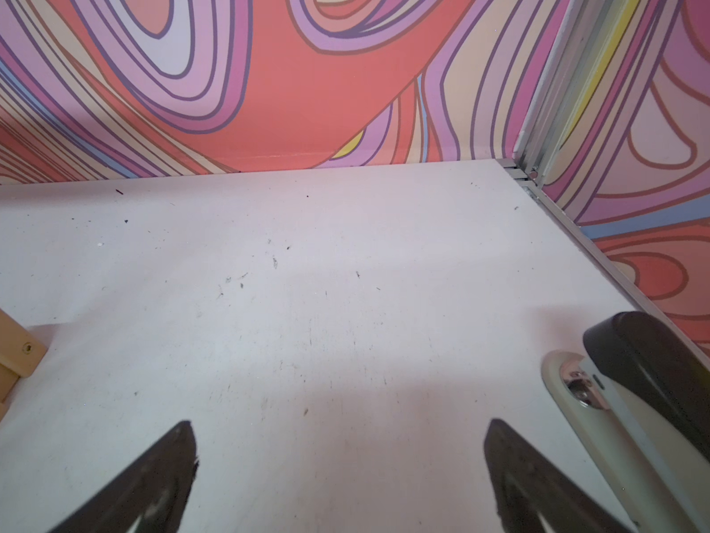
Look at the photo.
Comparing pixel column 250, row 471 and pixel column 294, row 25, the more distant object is pixel column 294, row 25.
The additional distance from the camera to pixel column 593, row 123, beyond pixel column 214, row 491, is 19.8 centimeters.
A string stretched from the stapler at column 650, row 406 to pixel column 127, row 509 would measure 20.0 centimeters.
